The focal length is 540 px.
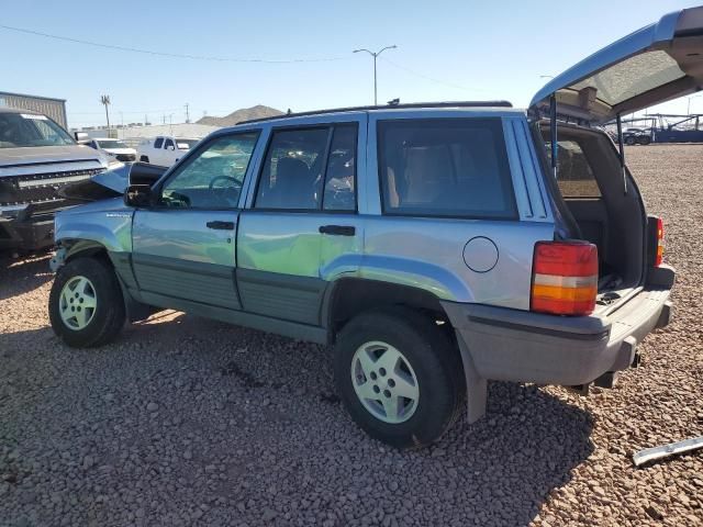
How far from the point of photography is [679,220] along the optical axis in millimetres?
9703

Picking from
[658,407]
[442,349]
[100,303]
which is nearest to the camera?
[442,349]

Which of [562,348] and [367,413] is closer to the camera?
[562,348]

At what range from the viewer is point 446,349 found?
2.90 m

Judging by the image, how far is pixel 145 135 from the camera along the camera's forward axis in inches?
2783

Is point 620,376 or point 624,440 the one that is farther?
point 620,376

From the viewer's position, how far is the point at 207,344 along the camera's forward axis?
4652 millimetres

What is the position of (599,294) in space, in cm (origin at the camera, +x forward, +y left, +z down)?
(315, -144, 18)

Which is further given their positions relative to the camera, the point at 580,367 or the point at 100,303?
the point at 100,303

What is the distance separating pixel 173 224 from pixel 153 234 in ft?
0.78

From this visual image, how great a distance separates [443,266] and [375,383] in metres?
0.86

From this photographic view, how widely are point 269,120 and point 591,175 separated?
7.54ft

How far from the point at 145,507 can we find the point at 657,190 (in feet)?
49.5

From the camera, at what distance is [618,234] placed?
146 inches

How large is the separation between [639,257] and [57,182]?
22.3 ft

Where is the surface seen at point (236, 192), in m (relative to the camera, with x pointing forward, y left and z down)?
(3.77, 0.80, -0.49)

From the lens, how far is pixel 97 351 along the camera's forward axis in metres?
4.52

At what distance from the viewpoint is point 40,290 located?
649 centimetres

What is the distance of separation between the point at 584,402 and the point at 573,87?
6.50 feet

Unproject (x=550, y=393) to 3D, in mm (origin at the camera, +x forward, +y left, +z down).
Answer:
(3670, -1354, 884)

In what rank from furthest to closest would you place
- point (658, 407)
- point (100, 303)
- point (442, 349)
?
point (100, 303) → point (658, 407) → point (442, 349)

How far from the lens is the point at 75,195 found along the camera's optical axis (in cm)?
495

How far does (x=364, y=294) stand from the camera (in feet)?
10.7
